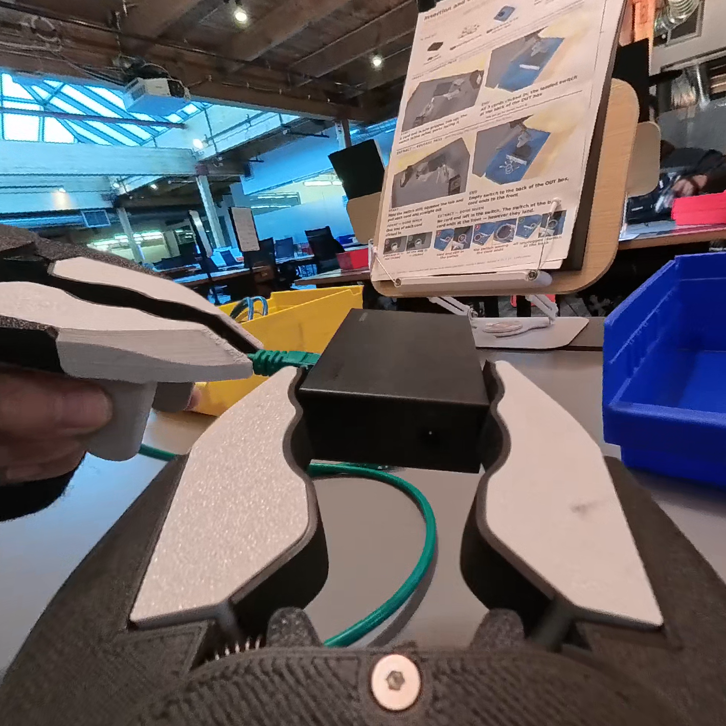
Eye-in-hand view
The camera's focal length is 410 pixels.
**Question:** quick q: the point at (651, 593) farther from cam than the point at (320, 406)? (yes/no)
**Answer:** no

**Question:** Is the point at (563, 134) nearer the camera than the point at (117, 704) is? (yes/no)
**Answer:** no

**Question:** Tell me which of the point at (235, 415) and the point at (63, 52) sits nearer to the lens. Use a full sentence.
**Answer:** Between the point at (63, 52) and the point at (235, 415), the nearer to the camera turns out to be the point at (235, 415).

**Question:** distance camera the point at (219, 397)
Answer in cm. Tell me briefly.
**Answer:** The point at (219, 397) sits 47.2 cm from the camera.

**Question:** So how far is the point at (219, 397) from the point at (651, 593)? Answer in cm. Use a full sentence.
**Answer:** The vector from the point at (219, 397) to the point at (651, 593) has a length of 46.2 cm.

